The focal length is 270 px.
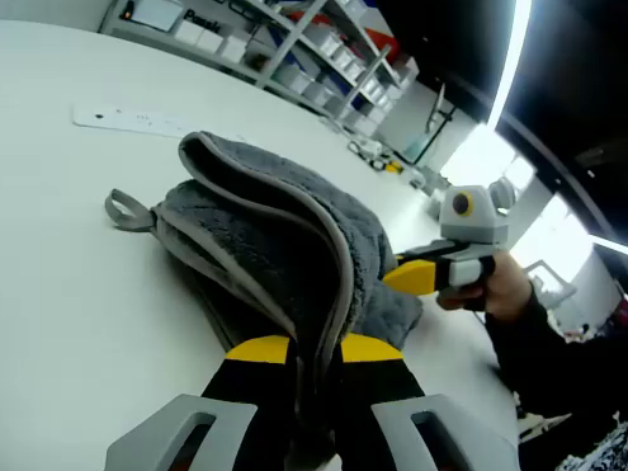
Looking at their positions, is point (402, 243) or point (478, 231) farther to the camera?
point (402, 243)

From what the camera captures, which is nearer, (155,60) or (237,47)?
(155,60)

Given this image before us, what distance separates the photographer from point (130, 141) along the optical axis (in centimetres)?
20.8

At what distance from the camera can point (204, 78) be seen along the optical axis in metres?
0.60

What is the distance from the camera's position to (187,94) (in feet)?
1.34

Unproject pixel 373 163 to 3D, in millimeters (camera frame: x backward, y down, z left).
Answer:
(-1037, -288, -241)

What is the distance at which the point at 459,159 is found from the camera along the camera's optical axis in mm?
5236

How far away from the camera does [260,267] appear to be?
11.2 centimetres

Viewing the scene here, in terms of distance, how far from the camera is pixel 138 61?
0.40 m

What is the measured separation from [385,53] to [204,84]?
11.270ft

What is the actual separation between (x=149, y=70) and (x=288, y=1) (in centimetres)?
282.2

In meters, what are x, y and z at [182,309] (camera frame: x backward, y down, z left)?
(-0.135, 0.043, 0.074)

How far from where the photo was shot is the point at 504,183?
9.07 inches

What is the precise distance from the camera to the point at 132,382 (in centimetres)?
8.6

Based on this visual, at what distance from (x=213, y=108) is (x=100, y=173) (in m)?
0.34

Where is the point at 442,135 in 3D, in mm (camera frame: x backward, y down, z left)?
(-5318, -2226, -2938)

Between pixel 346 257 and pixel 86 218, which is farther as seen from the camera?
pixel 86 218

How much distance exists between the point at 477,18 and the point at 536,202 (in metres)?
4.42

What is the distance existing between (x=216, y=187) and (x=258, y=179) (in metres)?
0.02

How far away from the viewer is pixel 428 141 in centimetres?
201.8

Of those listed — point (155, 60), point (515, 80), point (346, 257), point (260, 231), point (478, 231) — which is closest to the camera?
point (346, 257)

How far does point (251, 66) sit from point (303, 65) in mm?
937

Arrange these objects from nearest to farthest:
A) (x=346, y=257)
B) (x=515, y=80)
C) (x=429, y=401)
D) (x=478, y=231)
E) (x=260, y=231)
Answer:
(x=429, y=401) → (x=346, y=257) → (x=260, y=231) → (x=478, y=231) → (x=515, y=80)
